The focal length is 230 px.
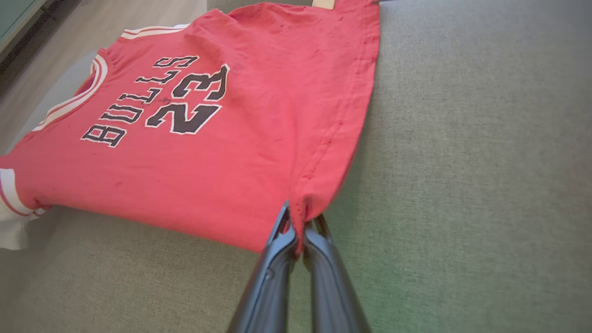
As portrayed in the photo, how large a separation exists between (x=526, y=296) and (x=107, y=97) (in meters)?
0.417

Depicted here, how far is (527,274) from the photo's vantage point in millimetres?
129

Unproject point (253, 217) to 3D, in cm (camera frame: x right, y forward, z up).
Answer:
(-2.6, 14.1, -3.2)

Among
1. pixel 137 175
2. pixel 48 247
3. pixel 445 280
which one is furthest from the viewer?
pixel 48 247

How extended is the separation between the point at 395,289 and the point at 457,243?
48 mm

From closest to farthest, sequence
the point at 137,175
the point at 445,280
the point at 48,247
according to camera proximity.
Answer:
the point at 445,280
the point at 137,175
the point at 48,247

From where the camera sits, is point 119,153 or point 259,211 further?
point 119,153

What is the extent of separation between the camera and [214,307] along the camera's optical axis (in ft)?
0.534

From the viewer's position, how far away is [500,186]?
151mm

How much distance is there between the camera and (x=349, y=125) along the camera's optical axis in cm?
16.5

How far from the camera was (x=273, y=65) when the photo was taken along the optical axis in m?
0.235

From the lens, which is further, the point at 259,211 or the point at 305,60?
the point at 305,60

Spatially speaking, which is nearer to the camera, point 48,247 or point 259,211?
point 259,211

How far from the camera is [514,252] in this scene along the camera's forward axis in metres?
0.135

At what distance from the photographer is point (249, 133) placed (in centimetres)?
18.8

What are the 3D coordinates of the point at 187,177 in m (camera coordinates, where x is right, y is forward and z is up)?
(-0.082, 0.173, -0.009)

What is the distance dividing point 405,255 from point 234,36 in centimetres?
29.2

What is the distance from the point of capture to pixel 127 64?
31.2cm

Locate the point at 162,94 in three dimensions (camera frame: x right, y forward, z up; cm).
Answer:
(-14.6, 24.9, 7.9)

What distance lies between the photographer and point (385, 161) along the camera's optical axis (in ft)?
0.572

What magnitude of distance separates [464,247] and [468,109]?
107 millimetres

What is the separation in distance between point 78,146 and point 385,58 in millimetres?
316

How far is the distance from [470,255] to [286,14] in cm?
30.4
